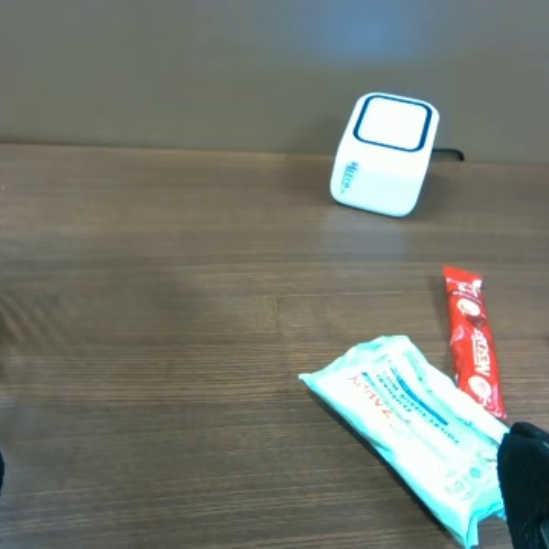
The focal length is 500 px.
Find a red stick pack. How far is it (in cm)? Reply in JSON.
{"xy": [473, 348], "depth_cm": 34.5}
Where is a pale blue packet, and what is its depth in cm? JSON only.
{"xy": [423, 421], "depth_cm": 27.3}
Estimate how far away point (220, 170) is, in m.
0.568
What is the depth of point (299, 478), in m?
0.268
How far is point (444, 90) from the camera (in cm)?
59.3
